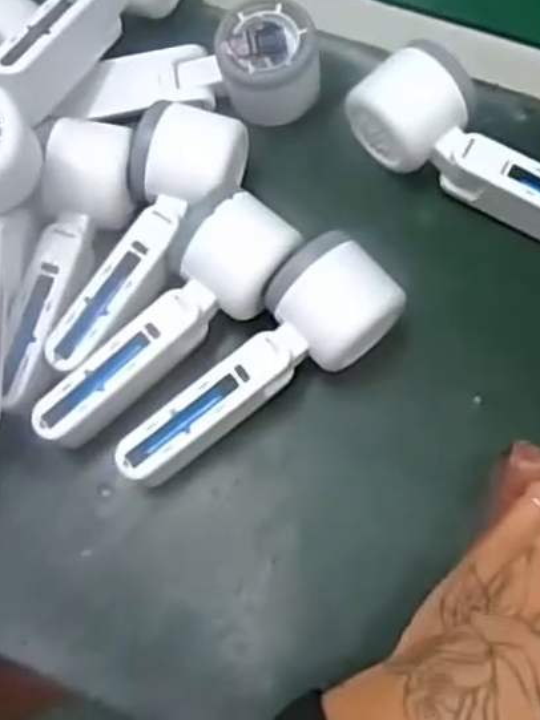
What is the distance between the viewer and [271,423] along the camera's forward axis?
44.2cm

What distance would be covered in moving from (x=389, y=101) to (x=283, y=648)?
29.1 cm

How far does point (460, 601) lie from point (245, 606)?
11.8cm

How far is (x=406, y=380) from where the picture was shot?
1.459 feet

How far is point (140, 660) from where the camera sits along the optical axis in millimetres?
406

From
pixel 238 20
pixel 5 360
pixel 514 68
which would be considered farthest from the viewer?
pixel 514 68

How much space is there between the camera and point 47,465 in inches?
17.18

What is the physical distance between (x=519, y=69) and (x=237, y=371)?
273 millimetres

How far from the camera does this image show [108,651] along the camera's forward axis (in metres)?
0.41

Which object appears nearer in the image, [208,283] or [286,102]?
[208,283]

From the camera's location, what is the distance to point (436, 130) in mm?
444

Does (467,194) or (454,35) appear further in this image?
(454,35)

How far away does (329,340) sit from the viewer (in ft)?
1.36

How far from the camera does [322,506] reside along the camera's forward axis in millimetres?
429

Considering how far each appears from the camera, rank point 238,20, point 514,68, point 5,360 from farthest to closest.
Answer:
point 514,68 → point 238,20 → point 5,360

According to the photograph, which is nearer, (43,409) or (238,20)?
(43,409)

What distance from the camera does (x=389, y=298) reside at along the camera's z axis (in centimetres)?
41.3

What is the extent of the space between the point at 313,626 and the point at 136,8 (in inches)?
14.29

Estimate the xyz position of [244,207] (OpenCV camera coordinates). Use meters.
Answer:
(-0.014, -0.080, 0.421)

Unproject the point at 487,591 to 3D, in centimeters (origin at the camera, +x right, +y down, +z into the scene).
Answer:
(8.9, 9.5, 34.2)

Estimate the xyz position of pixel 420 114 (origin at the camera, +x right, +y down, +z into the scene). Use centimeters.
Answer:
(8.3, -13.5, 43.9)

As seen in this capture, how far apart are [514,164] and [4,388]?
0.29m

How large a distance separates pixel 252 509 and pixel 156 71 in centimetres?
25.6
